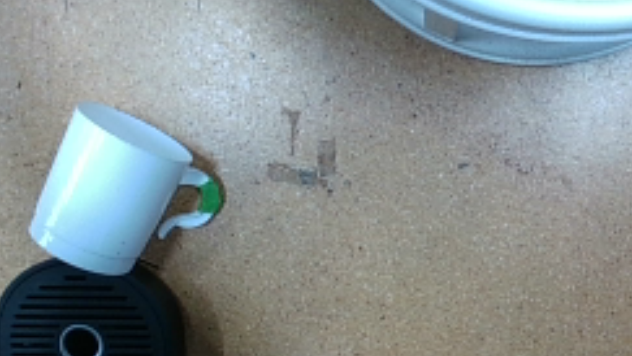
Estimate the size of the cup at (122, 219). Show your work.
Physical size ~ 9.5 cm
Opposite edges: (101, 271), (159, 131)
Size in the image = sqrt((159 - 101)**2 + (271 - 131)**2) = 152 px
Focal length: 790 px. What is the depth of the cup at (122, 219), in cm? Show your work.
Distance from the camera = focal length * physical size / size in the image = 790 * 9.5 / 152 = 49.4 cm
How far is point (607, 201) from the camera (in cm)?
52.1
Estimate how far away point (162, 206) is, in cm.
50.3
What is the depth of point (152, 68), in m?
0.508
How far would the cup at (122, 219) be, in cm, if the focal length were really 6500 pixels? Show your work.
Distance from the camera = focal length * physical size / size in the image = 6500 * 9.5 / 152 = 406.2 cm
